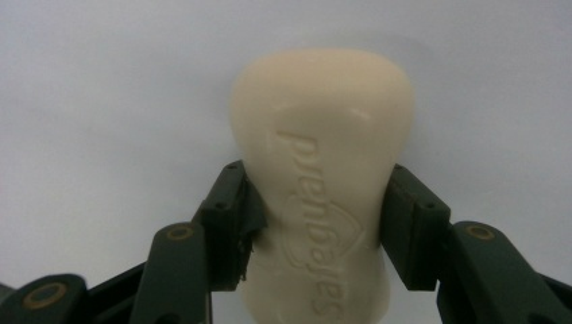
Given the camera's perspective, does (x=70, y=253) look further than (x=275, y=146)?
Yes

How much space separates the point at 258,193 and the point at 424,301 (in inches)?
3.15

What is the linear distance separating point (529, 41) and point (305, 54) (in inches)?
2.86

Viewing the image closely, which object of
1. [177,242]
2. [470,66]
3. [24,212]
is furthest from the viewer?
[24,212]

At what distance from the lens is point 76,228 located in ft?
0.442

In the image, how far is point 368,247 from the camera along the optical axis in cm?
8.6

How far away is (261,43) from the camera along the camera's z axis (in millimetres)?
102

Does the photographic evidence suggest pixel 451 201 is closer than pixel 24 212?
Yes

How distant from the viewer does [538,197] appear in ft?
0.353

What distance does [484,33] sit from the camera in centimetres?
9.4

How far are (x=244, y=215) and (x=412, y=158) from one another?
0.214 ft

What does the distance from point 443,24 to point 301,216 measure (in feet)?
0.251

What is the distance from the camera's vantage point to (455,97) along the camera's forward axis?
10.0cm

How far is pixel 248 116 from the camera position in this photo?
0.080 metres

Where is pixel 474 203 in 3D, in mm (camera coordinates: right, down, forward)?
(72, 16, 111)

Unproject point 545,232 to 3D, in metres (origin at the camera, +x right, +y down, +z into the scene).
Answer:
(0.099, 0.027, 0.111)

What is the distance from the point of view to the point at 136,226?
0.131 metres

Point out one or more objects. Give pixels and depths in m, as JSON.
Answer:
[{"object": "cream soap bar", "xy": [324, 176], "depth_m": 0.078}]
